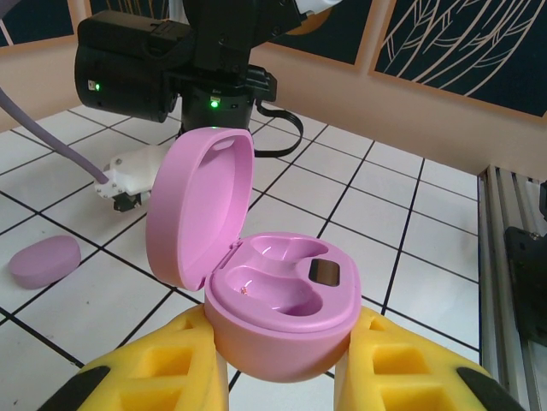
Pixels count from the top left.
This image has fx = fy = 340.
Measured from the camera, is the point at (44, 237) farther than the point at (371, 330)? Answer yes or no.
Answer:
yes
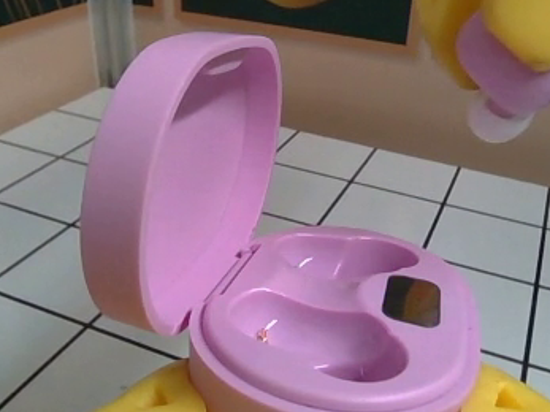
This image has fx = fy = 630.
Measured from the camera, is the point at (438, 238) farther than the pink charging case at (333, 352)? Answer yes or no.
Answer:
yes
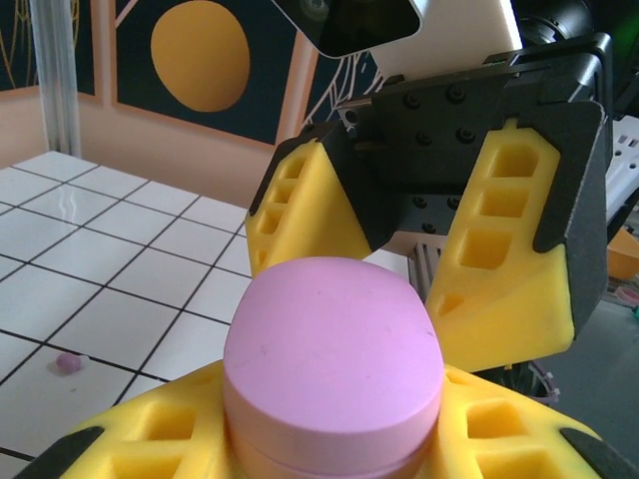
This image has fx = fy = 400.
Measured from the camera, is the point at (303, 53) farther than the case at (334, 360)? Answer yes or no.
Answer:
yes
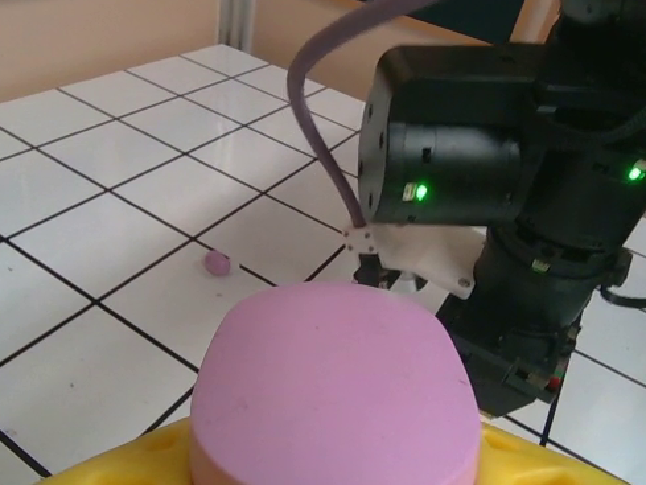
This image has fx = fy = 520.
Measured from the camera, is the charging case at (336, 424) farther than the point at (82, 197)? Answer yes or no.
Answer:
no
